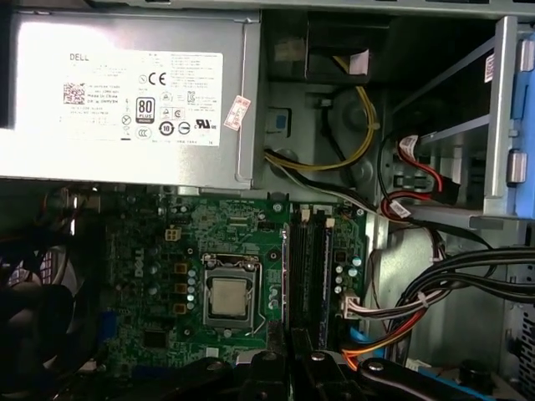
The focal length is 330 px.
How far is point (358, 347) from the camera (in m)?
0.258
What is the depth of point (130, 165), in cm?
15.4
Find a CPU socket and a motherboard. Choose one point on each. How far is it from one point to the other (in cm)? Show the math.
CPU socket: at (231, 275), depth ≈ 29.2 cm
Motherboard: at (199, 280), depth ≈ 29.8 cm
Offset across the image ≈ 3.0 cm
Depth offset = 29.8 - 29.2 = 0.6 cm
Straight-line distance = √(offset across the image² + depth offset²) = √(3.0² + 0.6²) = 3.1 cm
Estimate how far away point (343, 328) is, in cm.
27.8
